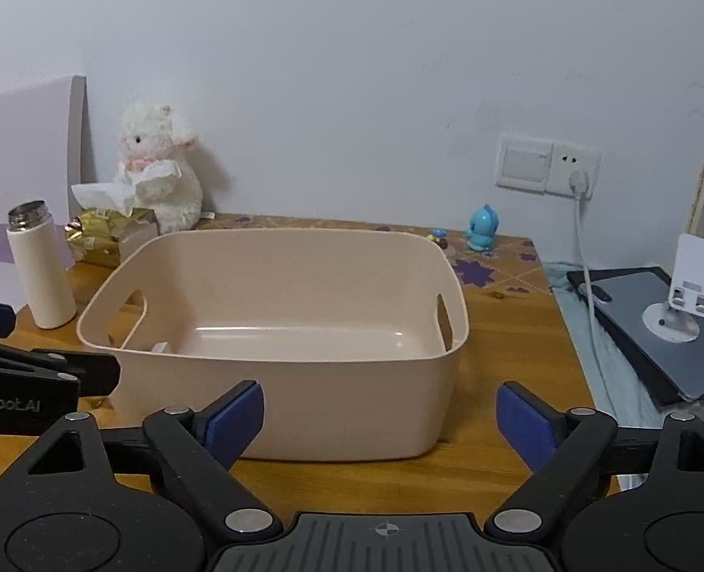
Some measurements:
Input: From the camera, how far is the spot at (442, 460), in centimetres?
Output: It's roughly 35.5 cm from the lens.
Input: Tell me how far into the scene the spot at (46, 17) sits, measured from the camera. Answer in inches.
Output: Estimated at 26.3 in.
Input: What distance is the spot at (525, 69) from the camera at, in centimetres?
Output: That's 62.1 cm.
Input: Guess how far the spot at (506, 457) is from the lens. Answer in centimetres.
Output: I'd say 35.4 cm.
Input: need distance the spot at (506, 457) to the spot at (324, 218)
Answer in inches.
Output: Roughly 21.8 in in a straight line.
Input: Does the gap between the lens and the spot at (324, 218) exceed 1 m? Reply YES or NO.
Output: NO
